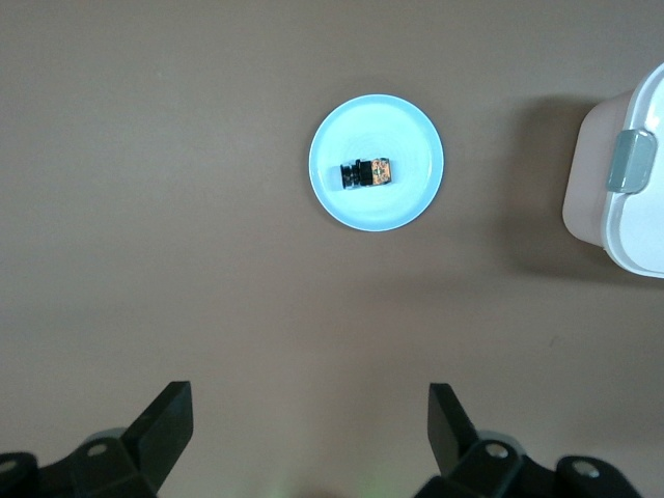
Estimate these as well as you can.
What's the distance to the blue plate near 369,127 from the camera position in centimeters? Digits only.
56.0
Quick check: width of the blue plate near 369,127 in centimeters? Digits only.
18.7
